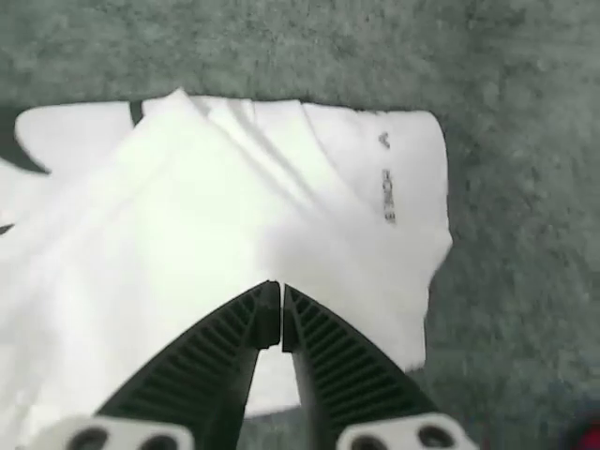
Prompt: Is the camera more than 31 centimeters away from the spot at pixel (356, 231)?
Response: no

Prompt: Estimate the real-world distance between the spot at pixel (254, 277) and the spot at pixel (385, 250). Give it in cm. Just the number.
Response: 5.2

Prompt: Find the distance between the spot at pixel (434, 241) and the camera. Give it in cm. Just the number.
Response: 16.8

Prompt: Range to the spot at pixel (10, 369)? Give it in cm. Just the number.
Response: 14.9

Prompt: How far does the camera sit from the spot at pixel (385, 250)? Give it in cm. Just the number.
Response: 16.4

Prompt: Less than 10 centimeters from the camera: is that where the spot at pixel (257, 433) is?
Response: no

Prompt: How far is the spot at pixel (254, 277) from where the picture was taken? Give it in cm. Just the number.
Response: 15.3

Prompt: How far is the spot at pixel (120, 306) from where the picture was taken? Give it in cm. Just the number.
Response: 16.0

